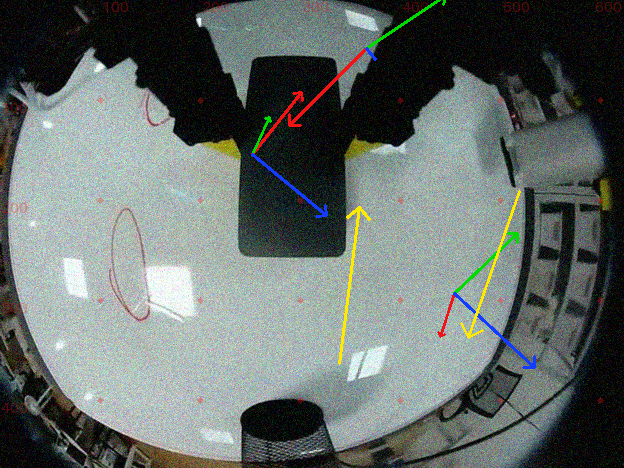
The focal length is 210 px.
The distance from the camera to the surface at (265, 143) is 3.4 inches.
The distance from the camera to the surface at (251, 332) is 5.0 inches.
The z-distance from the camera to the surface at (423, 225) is 5.6 inches.
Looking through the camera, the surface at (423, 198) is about 5.5 inches away.
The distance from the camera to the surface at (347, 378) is 5.7 inches.
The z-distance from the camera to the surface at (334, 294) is 5.3 inches.
